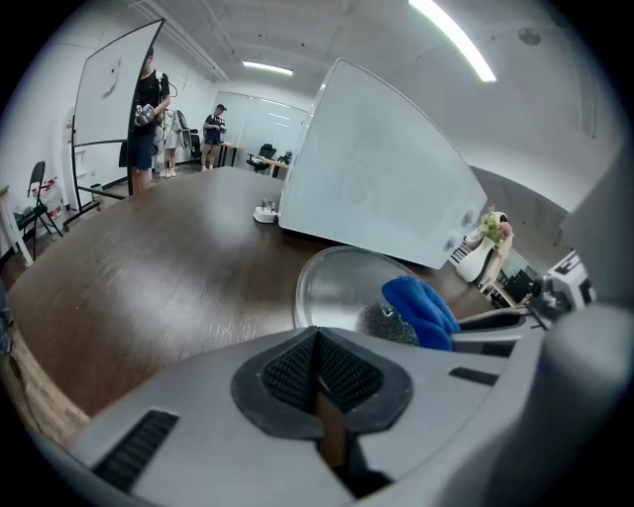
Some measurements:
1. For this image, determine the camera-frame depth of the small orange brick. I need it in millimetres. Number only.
Not in view.
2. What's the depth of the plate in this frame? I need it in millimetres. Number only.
176
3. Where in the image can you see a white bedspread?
Not in the image.
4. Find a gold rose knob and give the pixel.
Not in the image.
